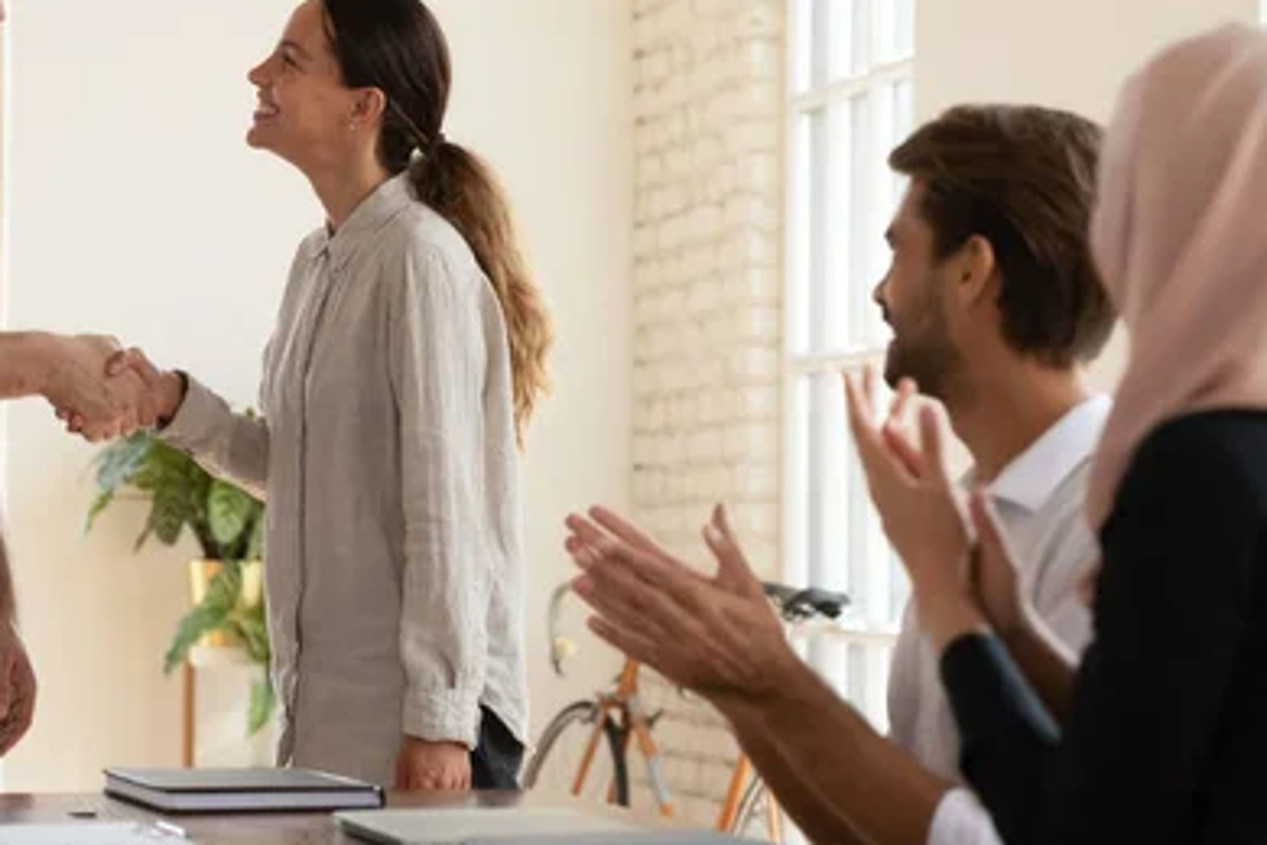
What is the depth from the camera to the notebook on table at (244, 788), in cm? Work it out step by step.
Edge pixels: (103, 792), (381, 788)
Physical size across the line of sight: about 30.9 cm
Size in the image = sqrt((381 - 103)^2 + (792 - 788)^2) = 278 px
Focal length: about 2780 px
Distance from the camera = focal length * physical size / size in the image = 2780 * 30.9 / 278 = 309.0 cm
